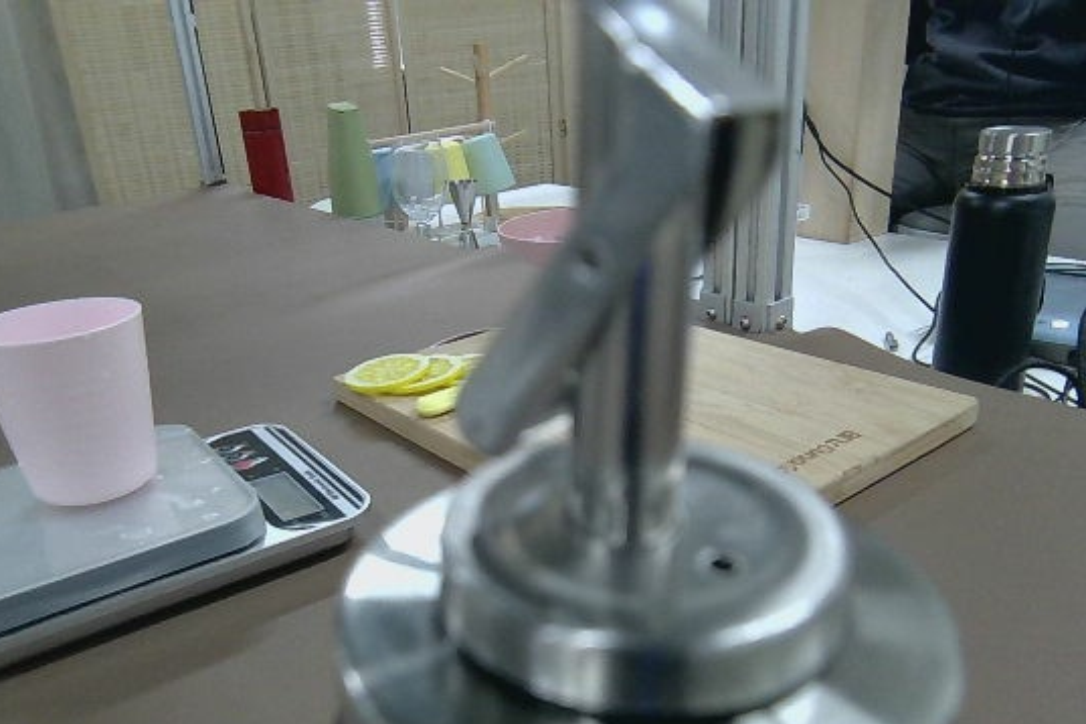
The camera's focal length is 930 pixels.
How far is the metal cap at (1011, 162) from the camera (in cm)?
67.1
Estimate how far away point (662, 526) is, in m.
0.14
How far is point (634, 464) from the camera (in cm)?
13.4
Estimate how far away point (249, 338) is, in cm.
78.9
